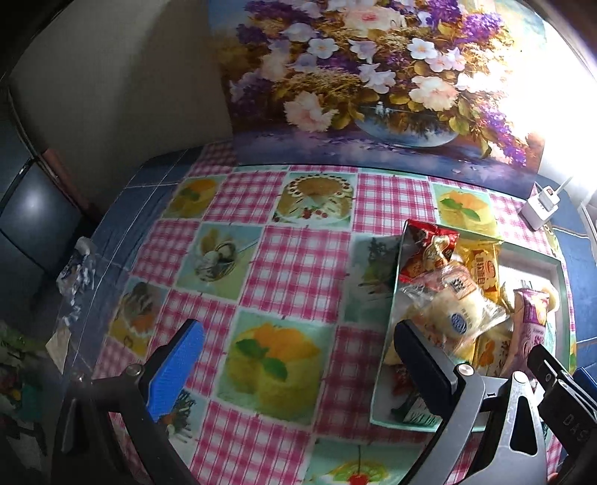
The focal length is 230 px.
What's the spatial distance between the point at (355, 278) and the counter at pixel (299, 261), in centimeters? approx 7.5 centimeters
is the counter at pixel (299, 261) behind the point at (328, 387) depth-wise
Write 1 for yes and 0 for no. 1
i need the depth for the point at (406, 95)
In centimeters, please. 24.9 centimeters from the camera.
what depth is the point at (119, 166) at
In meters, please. 0.663 meters or so.
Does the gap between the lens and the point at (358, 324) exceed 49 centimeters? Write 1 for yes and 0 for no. 0
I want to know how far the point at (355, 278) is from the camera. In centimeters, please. Its depth is about 26.5 centimeters.
